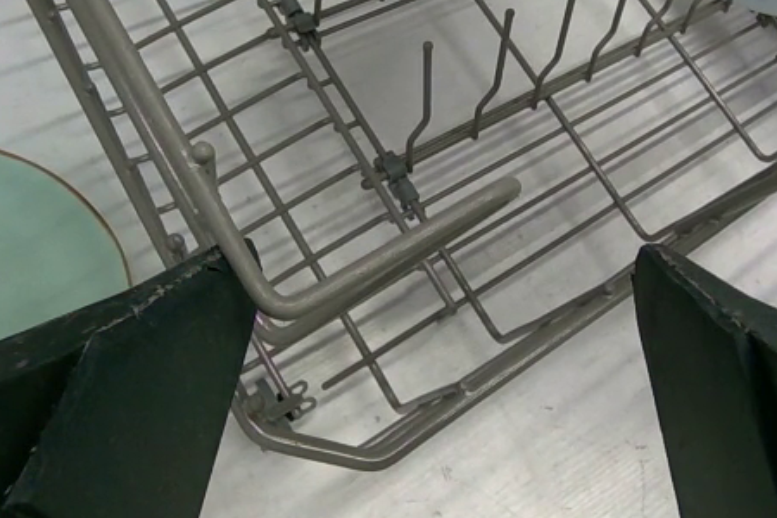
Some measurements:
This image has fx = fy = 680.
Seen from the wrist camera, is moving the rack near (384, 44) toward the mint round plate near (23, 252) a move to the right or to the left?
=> left
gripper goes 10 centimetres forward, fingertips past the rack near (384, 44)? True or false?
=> false
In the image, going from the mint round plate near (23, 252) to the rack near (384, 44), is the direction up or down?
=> up
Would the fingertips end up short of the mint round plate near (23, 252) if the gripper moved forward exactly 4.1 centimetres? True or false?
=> true
